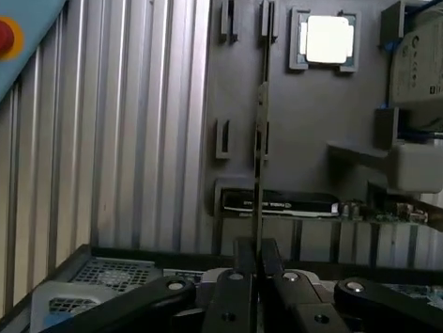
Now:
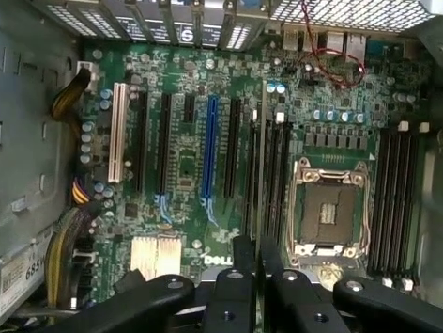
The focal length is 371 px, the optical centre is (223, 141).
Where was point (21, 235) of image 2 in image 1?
out of view
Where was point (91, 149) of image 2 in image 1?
out of view
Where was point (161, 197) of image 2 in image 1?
out of view
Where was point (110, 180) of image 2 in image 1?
out of view
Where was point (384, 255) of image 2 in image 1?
out of view
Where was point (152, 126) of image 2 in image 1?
out of view
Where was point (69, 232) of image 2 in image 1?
out of view
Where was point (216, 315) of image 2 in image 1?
on the gripper
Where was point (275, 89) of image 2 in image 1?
out of view
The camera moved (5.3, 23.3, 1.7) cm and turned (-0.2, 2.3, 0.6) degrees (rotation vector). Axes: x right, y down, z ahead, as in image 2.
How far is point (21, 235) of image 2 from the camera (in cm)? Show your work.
Same point in image 1: out of view, so can't triangulate
Depth ~ 25.0 cm
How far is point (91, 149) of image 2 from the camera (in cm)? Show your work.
Same point in image 1: out of view, so can't triangulate
Depth ~ 33.1 cm
